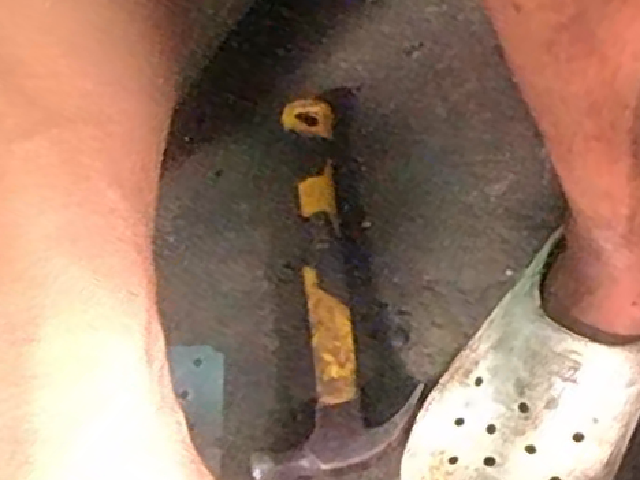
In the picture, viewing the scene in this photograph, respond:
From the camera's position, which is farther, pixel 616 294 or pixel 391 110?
pixel 391 110

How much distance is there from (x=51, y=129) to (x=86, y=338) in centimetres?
5.4

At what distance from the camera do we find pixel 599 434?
0.402 m

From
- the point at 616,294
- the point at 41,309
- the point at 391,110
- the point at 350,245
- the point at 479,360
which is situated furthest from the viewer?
the point at 391,110

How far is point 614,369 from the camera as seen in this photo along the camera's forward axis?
399 millimetres

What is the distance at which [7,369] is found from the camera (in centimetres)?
20.5

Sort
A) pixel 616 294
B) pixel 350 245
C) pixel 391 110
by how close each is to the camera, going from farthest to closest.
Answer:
pixel 391 110, pixel 350 245, pixel 616 294

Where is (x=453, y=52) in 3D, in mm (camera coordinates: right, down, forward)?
(104, -145, 652)

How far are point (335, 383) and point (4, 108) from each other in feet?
0.963

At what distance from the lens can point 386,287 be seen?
54.0 cm

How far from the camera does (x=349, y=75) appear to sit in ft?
2.134

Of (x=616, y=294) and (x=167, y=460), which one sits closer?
(x=167, y=460)

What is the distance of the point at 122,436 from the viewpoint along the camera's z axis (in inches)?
8.10

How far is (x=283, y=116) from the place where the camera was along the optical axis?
61.4 centimetres

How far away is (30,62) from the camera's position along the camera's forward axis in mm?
232

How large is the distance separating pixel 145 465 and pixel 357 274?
0.346m

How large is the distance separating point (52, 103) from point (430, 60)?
0.463m

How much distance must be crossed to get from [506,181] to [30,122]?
40.2 cm

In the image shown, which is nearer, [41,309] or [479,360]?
[41,309]

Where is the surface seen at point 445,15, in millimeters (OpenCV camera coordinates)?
(101, -177, 672)

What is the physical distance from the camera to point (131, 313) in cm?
21.5

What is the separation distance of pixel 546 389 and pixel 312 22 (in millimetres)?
382

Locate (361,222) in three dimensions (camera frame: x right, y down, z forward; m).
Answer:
(0.029, -0.012, 0.574)
